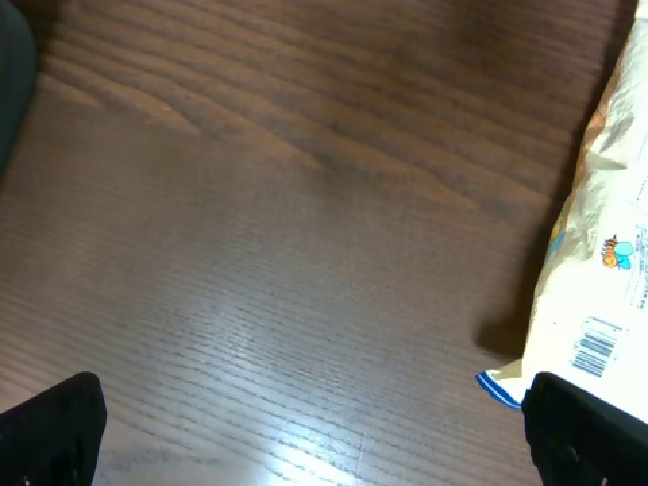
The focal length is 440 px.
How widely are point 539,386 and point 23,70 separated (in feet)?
0.915

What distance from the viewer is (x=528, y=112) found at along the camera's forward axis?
0.239 m

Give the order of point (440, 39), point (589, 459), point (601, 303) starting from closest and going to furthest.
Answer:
point (589, 459) < point (601, 303) < point (440, 39)

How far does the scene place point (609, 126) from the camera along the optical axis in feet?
0.694

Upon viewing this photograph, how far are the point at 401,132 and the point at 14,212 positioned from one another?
23.0 cm

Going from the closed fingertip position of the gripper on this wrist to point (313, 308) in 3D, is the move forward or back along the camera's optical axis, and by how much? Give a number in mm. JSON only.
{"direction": "forward", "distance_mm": 154}

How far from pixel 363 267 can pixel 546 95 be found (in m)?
0.135

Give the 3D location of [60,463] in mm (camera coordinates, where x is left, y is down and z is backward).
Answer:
(52, 43, -83)

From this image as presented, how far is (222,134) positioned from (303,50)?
64 mm

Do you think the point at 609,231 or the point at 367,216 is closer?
the point at 609,231

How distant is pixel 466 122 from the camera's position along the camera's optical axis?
0.787ft

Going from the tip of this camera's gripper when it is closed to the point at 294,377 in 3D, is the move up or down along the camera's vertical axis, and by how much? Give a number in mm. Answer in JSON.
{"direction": "down", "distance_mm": 43}

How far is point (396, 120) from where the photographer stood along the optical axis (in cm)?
24.1

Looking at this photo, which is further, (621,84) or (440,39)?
(440,39)

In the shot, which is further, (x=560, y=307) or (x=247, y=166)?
(x=247, y=166)

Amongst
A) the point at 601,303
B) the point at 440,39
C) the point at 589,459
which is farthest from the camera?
the point at 440,39

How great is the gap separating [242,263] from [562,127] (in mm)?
190

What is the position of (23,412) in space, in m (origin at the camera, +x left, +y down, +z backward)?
(0.053, 0.030, -0.074)

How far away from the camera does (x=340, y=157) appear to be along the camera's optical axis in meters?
0.243

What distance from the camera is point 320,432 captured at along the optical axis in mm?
253

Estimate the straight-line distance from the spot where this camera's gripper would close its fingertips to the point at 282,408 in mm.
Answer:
171

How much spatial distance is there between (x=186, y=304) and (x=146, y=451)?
0.094 meters

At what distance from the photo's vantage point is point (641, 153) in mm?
205

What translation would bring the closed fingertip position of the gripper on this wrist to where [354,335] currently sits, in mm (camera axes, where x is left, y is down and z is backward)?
(-21, 18, -154)

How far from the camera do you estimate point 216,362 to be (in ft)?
0.829

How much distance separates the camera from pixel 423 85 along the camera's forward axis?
240 millimetres

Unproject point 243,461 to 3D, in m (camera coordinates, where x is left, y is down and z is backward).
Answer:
(0.048, 0.128, -0.255)
